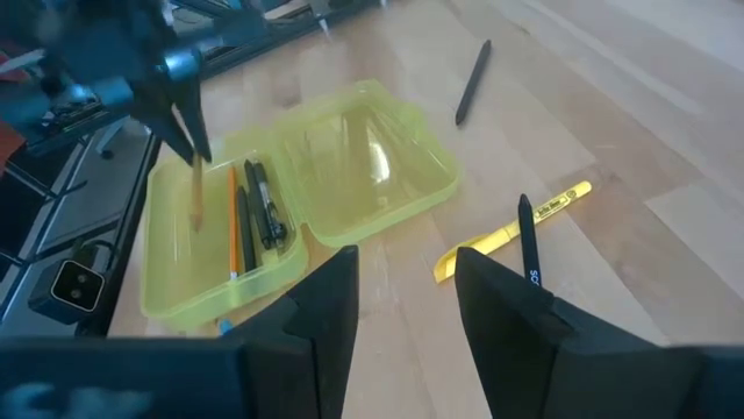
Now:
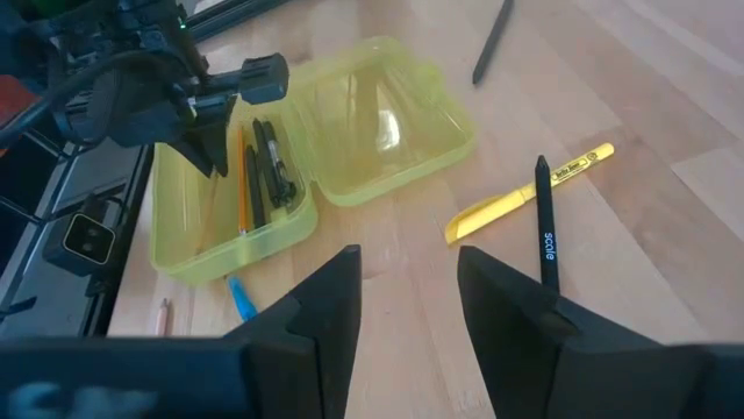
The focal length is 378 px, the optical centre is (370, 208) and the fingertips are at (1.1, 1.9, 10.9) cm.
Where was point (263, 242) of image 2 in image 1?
[254, 285]
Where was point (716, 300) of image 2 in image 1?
[695, 331]
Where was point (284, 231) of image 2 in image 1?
[275, 273]
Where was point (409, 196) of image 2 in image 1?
[398, 236]
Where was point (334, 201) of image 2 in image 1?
[324, 243]
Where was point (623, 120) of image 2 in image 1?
[598, 158]
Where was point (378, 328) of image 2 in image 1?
[370, 370]
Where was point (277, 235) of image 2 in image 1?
[268, 278]
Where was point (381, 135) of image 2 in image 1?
[372, 175]
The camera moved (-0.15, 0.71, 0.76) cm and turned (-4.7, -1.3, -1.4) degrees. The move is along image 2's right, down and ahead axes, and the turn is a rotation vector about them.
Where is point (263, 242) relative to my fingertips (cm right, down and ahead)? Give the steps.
In image 1: (254, 285)
Lens distortion: small
With the camera's turn undone = (254, 285) rotated by (4.7, 1.3, 1.4) degrees = (263, 250)
Disparity in y = 250 - 242 = 8 px, too small to triangulate
Estimated depth ≈ 29.9 cm
Right of the camera = (x - centre x) × depth / focal length = (263 - 370) × 29.9 / 378 = -8.5 cm
Down from the camera = (y - centre y) × depth / focal length = (242 - 208) × 29.9 / 378 = 2.7 cm
From the fingertips = (right, down, depth) - fingertips = (-8.5, 2.7, 29.9) - (1.1, 1.9, 10.9) = (-9.6, 0.8, 19.0) cm
Is that point where the fingertips would close? no
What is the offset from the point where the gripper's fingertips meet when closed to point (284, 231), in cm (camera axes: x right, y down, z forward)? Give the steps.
In image 1: (275, 273)
Lens distortion: small
With the camera's turn undone = (275, 273) rotated by (4.7, 1.3, 1.4) degrees = (284, 239)
Disparity in y = 239 - 231 = 8 px, too small to triangulate
Estimated depth ≈ 30.0 cm
Right of the camera = (x - centre x) × depth / focal length = (284 - 370) × 30.0 / 378 = -6.8 cm
Down from the camera = (y - centre y) × depth / focal length = (231 - 208) × 30.0 / 378 = 1.8 cm
From the fingertips = (right, down, depth) - fingertips = (-6.8, 1.8, 30.0) - (1.1, 1.9, 10.9) = (-7.9, -0.1, 19.1) cm
Is that point where the fingertips would close? no
